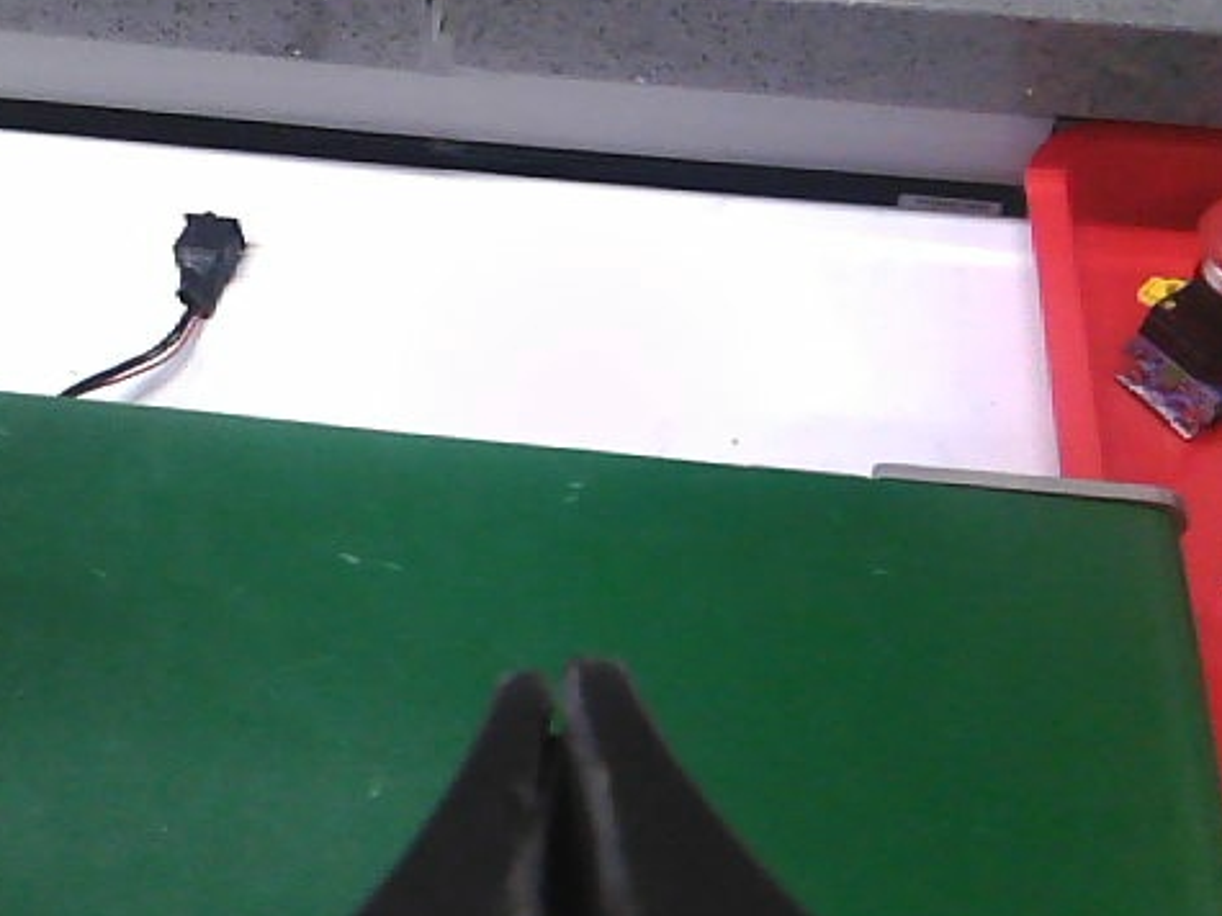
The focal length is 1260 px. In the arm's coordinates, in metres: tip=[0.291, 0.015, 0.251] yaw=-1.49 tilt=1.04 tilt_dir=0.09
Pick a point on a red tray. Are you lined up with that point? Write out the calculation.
Red tray: at (1122, 454)
Where the gripper would land if lowered straight down: below the picture
Offset right in the picture ≈ 0.175 m
Offset up in the picture ≈ 0.200 m
Picture right, in the arm's axes = (cos(yaw), sin(yaw)) = (cos(-1.49), sin(-1.49)) = (0.081, -0.997)
Picture up, in the arm's axes = (-sin(yaw), cos(yaw)) = (0.997, 0.081)
Move = offset right × picture right + offset up × picture up = 0.175 × (0.081, -0.997) + 0.200 × (0.997, 0.081) = (0.214, -0.158) m
Goal = tip + move = (0.291, 0.015) + (0.214, -0.158) = (0.505, -0.143) m
Length of the move = √(0.214² + (-0.158)²) = 0.266 m
Lined up (within 0.02 m)? 0.266 ≥ 0.02, so no
